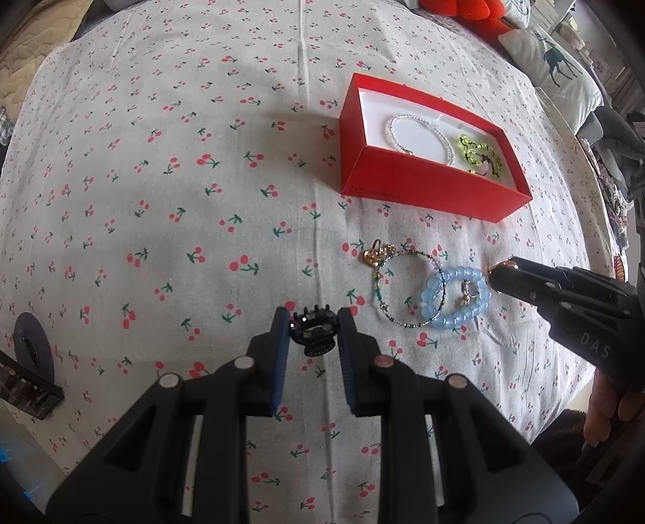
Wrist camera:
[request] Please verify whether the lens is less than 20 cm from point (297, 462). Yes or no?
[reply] yes
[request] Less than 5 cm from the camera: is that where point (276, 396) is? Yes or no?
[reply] no
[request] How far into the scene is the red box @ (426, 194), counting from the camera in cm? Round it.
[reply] Close to 17 cm.
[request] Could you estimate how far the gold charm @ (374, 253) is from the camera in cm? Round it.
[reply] The gold charm @ (374, 253) sits about 17 cm away.
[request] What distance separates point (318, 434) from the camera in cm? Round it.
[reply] Maybe 13 cm.
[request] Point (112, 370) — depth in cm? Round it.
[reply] 11 cm, roughly.
